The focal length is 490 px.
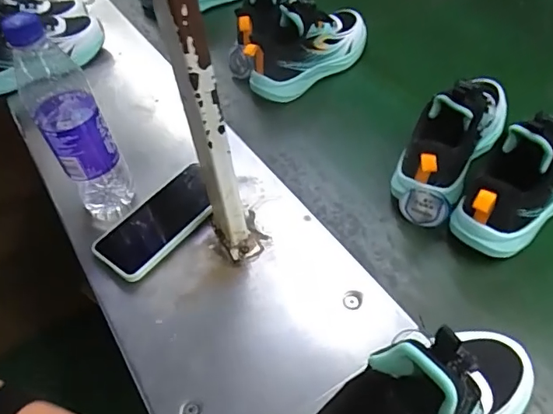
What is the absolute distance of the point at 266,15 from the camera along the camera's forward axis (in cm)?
73.5

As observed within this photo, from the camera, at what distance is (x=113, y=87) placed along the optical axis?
0.762 metres

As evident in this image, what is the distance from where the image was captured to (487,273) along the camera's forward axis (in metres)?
0.502

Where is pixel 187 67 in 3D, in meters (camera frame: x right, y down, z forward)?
(-0.064, -0.099, 0.347)

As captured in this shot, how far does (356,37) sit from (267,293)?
0.439m

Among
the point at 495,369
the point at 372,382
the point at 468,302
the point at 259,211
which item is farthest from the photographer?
the point at 259,211

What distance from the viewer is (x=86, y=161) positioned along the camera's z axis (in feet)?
1.627

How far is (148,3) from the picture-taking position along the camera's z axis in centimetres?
86.5

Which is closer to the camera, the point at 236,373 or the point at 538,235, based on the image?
the point at 236,373

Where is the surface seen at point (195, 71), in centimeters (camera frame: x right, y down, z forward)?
(-5.8, -9.7, 35.0)

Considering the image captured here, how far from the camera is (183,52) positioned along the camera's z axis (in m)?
0.337

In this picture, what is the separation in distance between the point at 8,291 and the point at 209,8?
719 millimetres

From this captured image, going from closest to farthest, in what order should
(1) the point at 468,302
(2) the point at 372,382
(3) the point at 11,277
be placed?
(2) the point at 372,382 → (1) the point at 468,302 → (3) the point at 11,277

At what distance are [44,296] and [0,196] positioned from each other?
0.243 metres

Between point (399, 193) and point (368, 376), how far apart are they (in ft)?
0.836

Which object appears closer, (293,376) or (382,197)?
(293,376)

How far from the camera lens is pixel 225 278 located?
0.496 meters

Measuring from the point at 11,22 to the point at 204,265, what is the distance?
0.280 metres

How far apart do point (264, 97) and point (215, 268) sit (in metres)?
0.295

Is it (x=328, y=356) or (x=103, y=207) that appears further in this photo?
(x=103, y=207)

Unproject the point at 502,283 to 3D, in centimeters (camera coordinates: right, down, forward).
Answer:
(22.3, 7.6, 49.3)

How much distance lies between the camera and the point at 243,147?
24.16 inches

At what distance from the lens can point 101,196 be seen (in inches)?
21.92
